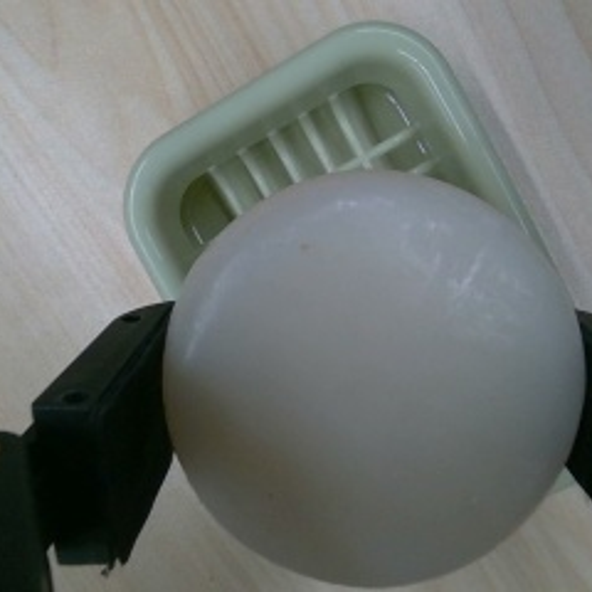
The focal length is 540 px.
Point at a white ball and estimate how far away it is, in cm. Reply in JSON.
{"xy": [368, 376], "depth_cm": 7.5}
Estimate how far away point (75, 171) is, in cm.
15.7
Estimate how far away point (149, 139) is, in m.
0.155
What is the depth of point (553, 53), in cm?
14.5
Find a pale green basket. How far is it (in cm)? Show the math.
Pixel: (156, 205)
Opposite edges: (132, 176), (484, 132)
Span in the image = sqrt((484 - 132)^2 + (176 - 132)^2) = 355 px
Physical span: about 8.1 cm
Depth = focal length * physical span / span in the image = 540 * 8.1 / 355 = 12.3 cm
